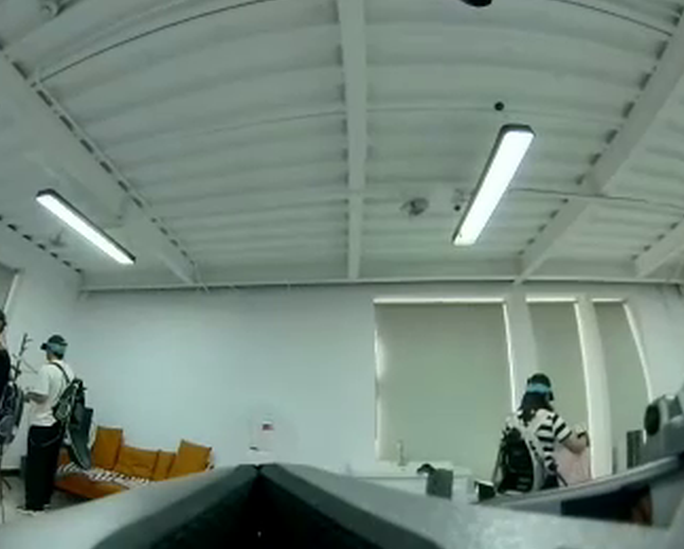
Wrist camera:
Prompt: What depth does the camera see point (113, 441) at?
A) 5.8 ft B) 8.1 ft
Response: B

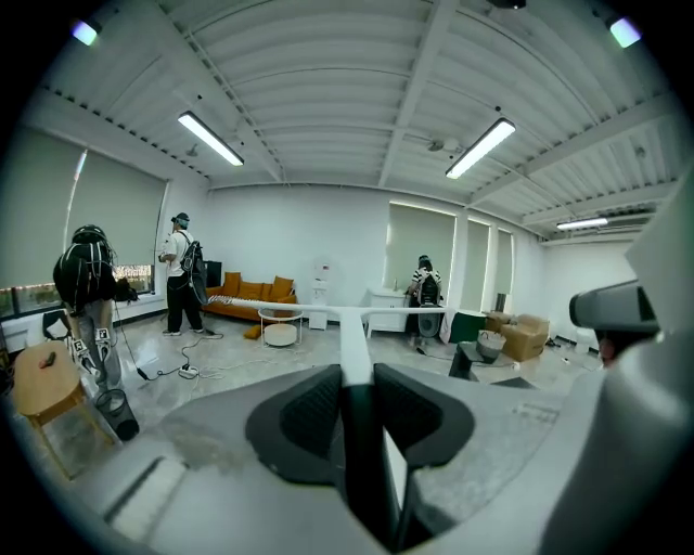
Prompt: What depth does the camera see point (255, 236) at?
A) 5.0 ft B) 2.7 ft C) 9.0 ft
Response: C

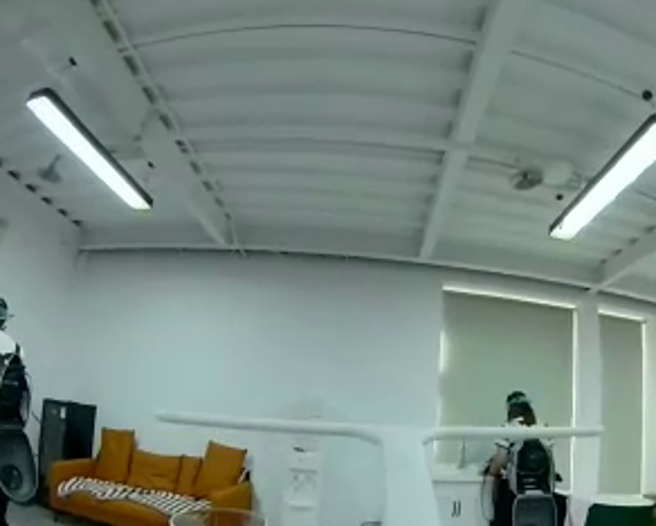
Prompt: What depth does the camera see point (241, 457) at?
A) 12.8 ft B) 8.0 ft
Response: B

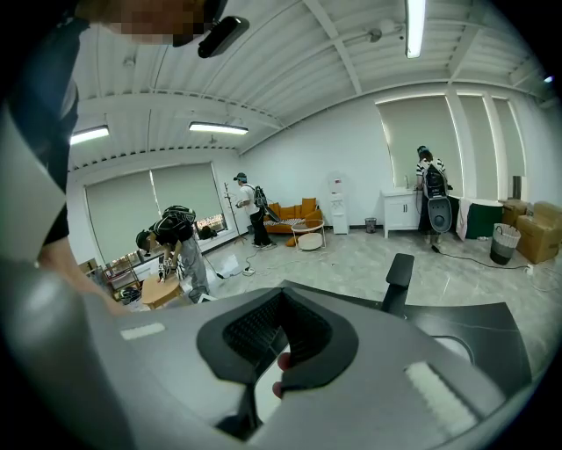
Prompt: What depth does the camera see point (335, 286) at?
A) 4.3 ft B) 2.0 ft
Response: A

